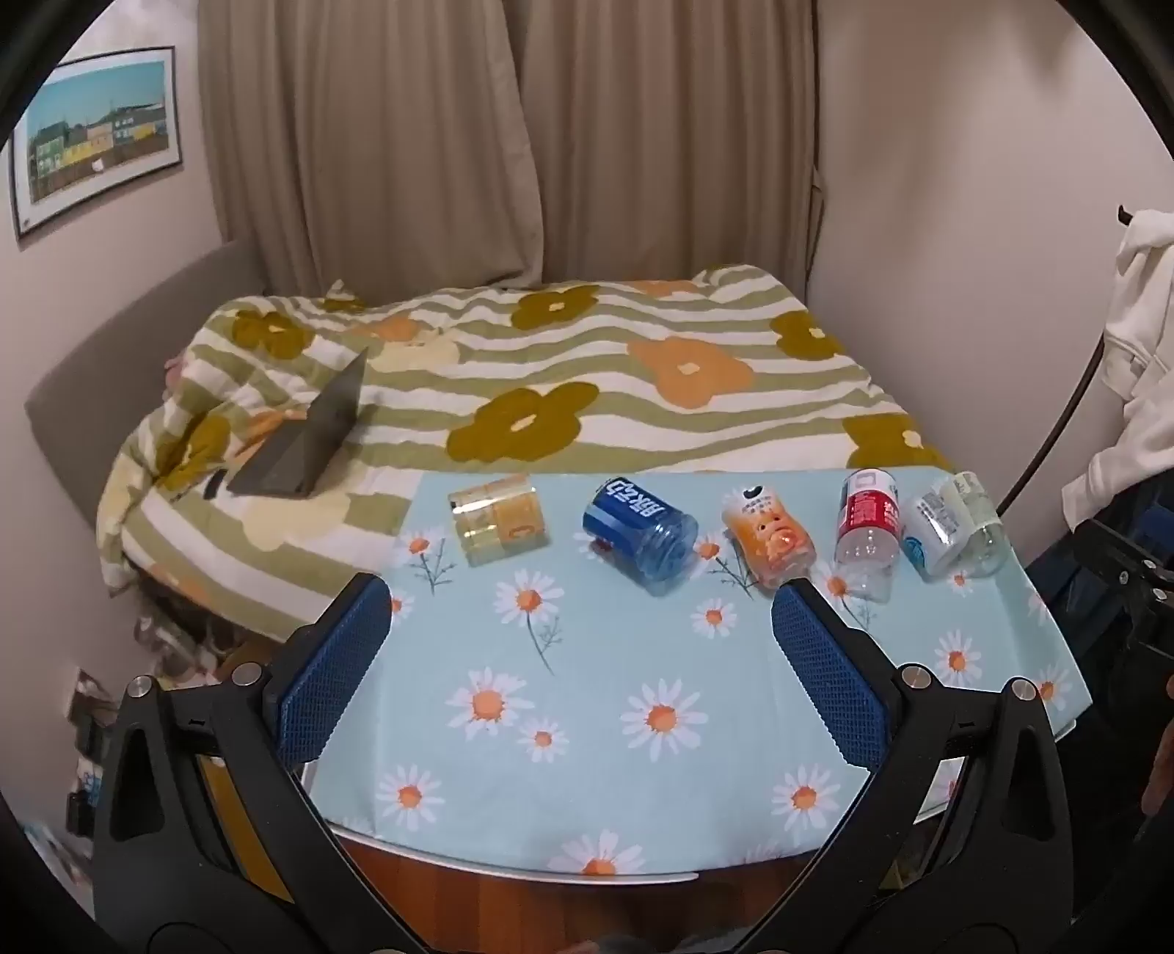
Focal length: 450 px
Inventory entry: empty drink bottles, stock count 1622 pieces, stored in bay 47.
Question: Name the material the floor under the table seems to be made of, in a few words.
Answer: Reddish-brown wood

Question: Please tell me the depth of the blue cup near [640, 530] as seen from the camera.
Answer: 369 millimetres

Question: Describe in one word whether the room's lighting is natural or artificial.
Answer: Artificial

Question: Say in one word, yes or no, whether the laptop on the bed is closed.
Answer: No

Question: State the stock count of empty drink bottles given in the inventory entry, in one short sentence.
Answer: The stock count is 1622 pieces.

